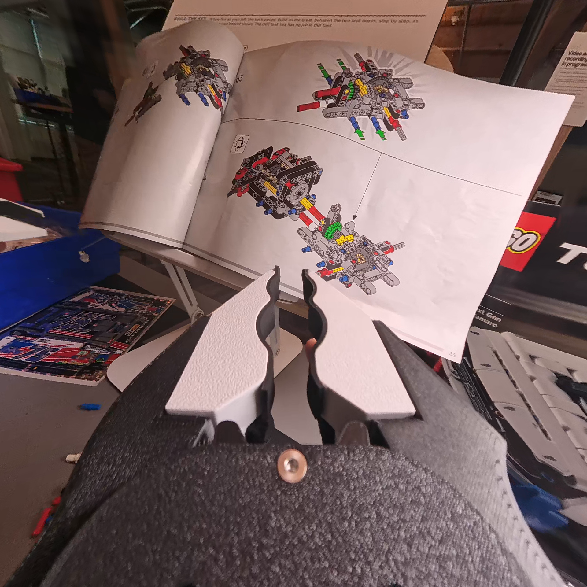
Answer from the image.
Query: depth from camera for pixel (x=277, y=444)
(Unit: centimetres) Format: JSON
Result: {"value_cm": 25.4}
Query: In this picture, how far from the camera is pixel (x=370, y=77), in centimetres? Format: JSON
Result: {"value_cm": 18.1}
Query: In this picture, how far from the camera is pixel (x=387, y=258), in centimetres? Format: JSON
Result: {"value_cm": 17.8}
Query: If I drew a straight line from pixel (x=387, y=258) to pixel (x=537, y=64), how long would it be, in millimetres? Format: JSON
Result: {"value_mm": 5237}
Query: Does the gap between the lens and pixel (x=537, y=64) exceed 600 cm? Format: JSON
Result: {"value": false}
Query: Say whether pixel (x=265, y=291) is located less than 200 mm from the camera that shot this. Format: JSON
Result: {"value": true}
